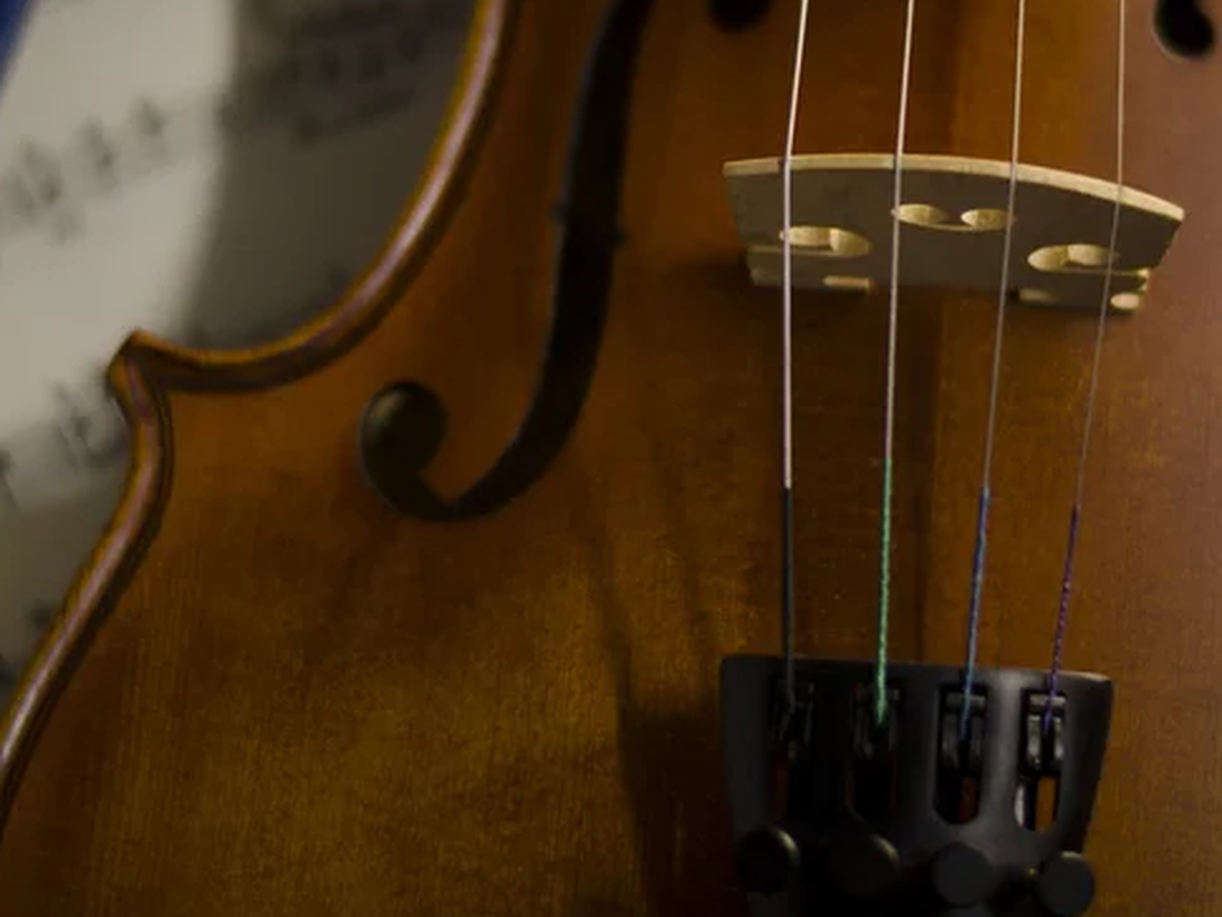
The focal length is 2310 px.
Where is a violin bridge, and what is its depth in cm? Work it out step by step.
Location: (950, 226)
Endpoints: (733, 210), (1167, 246)
Size in the image = sqrt((1167 - 733)**2 + (246 - 210)**2) = 435 px
Real size ~ 4.0 cm
Distance = focal length * real size / size in the image = 2310 * 4.0 / 435 = 21.2 cm
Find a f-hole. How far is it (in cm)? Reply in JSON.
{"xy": [576, 261], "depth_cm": 22.4}
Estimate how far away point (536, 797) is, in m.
0.202
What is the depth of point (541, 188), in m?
0.228
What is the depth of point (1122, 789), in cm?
20.2
